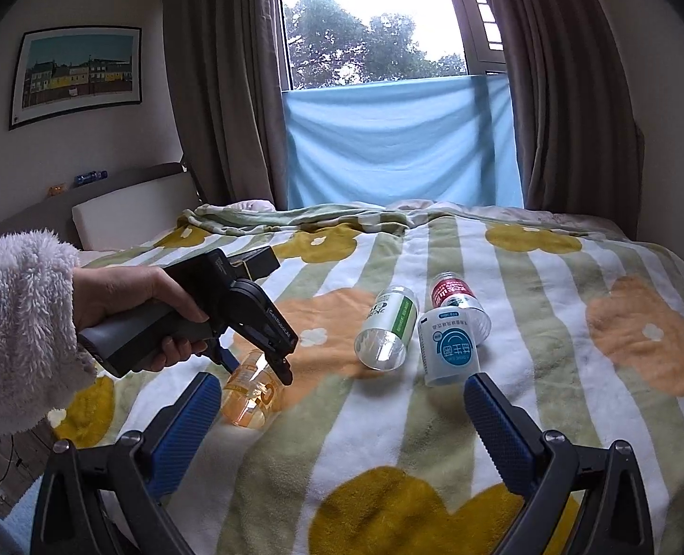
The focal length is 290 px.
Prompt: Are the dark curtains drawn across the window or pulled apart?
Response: They are pulled apart to the sides.

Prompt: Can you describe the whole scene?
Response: This is a bedroom seen from over a bed, with black gripper jaws with blue pads at the bottom of the view. A person's hand reaches in from the left holding another black gripper, and several plastic containers sit on the bedding. Behind the bed is a window partly covered by light blue cloth, with trees outside and a framed picture on the left wall.

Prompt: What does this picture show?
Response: A hand in a fluffy sleeve uses a black hand-held gripper near an orange-tinted clear bottle on a bed, with more containers lying nearby.

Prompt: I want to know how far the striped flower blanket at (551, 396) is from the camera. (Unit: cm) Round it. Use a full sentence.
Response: The picture puts the striped flower blanket at (551, 396) at a depth of 22 centimeters.

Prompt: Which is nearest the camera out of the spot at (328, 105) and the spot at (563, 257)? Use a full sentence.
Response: Out of the spot at (328, 105) and the spot at (563, 257), closest to the camera is the spot at (563, 257).

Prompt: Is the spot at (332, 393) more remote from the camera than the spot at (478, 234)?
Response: No

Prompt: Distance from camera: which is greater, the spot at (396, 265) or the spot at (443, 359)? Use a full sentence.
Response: Measured from the camera, the farther of the spot at (396, 265) and the spot at (443, 359) is the spot at (396, 265).

